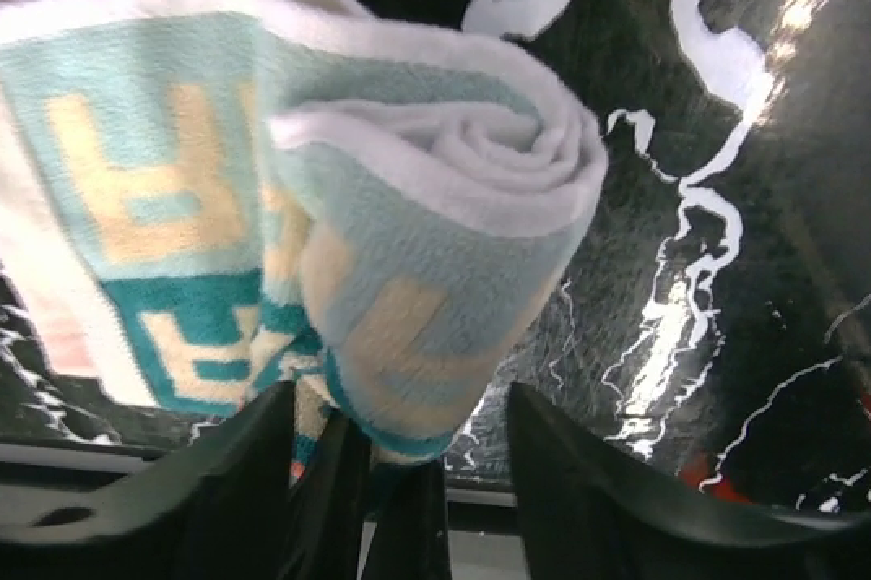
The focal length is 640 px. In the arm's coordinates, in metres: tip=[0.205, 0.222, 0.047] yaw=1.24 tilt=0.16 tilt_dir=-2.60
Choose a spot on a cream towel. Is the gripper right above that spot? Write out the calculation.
Cream towel: at (369, 163)
Spot straight below the gripper: (419, 279)
Offset right in the picture ≈ -0.004 m
Offset up in the picture ≈ 0.063 m
Picture right, in the arm's axes = (cos(yaw), sin(yaw)) = (cos(1.24), sin(1.24)) = (0.325, 0.946)
Picture up, in the arm's axes = (-sin(yaw), cos(yaw)) = (-0.946, 0.325)
Move = offset right × picture right + offset up × picture up = -0.004 × (0.325, 0.946) + 0.063 × (-0.946, 0.325) = (-0.061, 0.017) m
Goal = tip + move = (0.205, 0.222) + (-0.061, 0.017) = (0.144, 0.239) m
Length of the move = √((-0.061)² + 0.017²) = 0.063 m
Lined up (within 0.02 m)? 0.063 ≥ 0.02, so no
